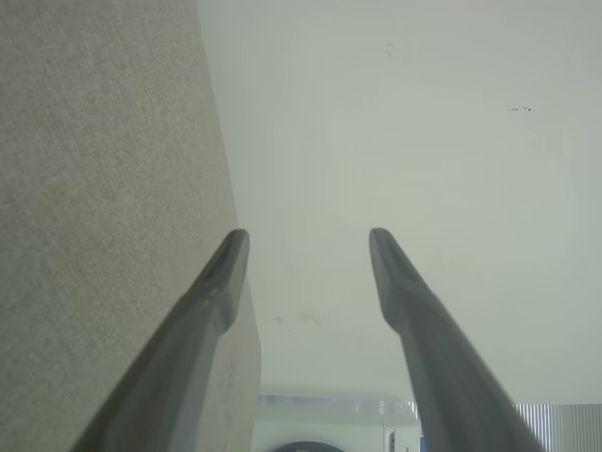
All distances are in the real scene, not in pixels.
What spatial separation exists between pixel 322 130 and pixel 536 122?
403 mm

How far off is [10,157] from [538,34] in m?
0.661

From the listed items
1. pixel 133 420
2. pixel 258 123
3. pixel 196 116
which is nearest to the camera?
pixel 133 420

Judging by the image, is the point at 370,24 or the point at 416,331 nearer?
the point at 416,331

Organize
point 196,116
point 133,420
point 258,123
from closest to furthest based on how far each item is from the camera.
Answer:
point 133,420 → point 196,116 → point 258,123

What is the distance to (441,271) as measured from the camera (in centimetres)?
77.1

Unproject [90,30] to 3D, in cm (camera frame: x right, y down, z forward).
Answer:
(-11.3, -10.4, 16.1)

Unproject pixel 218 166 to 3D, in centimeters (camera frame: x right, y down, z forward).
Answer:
(-9.2, -6.7, 34.7)

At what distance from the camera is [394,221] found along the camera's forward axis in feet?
2.255

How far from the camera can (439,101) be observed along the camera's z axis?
52.7 centimetres

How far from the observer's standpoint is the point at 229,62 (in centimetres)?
51.5

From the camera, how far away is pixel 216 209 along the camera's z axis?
0.343 m

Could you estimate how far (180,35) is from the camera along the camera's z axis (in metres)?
0.256

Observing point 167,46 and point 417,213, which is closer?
point 167,46

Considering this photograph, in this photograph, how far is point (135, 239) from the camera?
209mm

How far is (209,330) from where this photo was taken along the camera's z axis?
7.5 cm

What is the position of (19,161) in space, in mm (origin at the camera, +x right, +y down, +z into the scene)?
(-119, -27, 131)

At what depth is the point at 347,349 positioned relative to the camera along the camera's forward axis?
1008 mm

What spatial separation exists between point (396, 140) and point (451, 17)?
21.2 centimetres

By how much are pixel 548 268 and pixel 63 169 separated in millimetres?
963

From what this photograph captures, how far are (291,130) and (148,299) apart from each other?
432 mm

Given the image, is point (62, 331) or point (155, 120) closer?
point (62, 331)

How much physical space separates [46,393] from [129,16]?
0.716ft
